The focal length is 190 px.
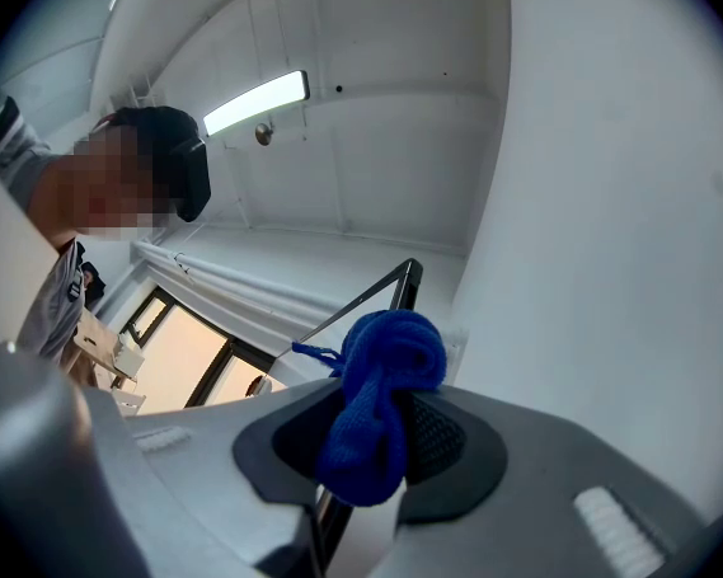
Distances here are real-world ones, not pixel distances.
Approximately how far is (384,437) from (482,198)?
6.000 feet

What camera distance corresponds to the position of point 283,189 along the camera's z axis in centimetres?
206.8

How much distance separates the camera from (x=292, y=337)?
1476 mm

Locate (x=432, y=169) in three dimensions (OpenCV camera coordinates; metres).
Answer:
(0.596, -1.013, 1.407)

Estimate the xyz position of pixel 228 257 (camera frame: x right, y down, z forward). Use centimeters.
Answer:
(-171.9, -39.8, 220.2)

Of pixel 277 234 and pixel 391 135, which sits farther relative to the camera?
pixel 277 234

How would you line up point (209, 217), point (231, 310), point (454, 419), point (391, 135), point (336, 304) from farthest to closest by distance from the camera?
point (209, 217) → point (231, 310) → point (391, 135) → point (336, 304) → point (454, 419)

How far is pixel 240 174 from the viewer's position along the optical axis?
2.073 metres

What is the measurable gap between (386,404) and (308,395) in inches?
1.46

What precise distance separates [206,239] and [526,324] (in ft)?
12.581

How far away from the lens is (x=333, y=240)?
2.047m

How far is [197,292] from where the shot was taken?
200.9 cm

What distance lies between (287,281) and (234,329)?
710mm

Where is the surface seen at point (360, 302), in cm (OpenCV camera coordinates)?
(-0.2, 2.0, 27.9)

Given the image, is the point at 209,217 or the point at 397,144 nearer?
the point at 397,144

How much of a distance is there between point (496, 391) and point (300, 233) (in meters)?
2.341

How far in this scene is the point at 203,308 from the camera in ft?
6.252

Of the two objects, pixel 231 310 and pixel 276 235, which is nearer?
pixel 231 310

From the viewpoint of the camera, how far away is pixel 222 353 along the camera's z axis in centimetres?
173.1

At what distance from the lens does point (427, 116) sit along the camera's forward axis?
1.122 meters

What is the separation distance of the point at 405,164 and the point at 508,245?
51.91 inches

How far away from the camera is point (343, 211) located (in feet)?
6.604

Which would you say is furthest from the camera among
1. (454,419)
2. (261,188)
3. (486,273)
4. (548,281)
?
(261,188)
